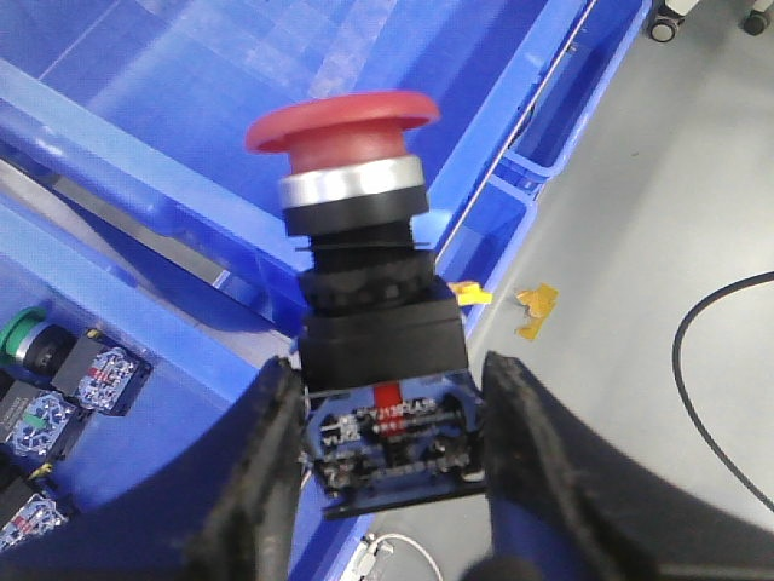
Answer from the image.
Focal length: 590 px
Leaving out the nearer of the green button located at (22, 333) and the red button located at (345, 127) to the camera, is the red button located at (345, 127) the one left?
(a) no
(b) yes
a

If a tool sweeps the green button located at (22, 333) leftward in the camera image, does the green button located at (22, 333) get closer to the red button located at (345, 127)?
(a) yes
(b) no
b

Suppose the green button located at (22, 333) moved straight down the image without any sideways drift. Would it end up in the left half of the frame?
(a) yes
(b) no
a

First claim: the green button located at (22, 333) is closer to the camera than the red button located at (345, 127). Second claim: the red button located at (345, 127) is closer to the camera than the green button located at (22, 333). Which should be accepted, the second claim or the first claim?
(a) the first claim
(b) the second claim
b

